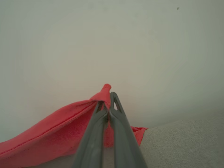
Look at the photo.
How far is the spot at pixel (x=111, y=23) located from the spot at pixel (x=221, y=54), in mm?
331 millimetres
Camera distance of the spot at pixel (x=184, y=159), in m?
0.144 metres
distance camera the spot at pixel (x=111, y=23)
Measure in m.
0.296 metres
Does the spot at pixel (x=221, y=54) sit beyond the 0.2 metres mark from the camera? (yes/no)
yes
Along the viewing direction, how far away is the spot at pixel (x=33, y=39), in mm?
309 millimetres
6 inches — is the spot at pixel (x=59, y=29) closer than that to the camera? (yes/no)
no
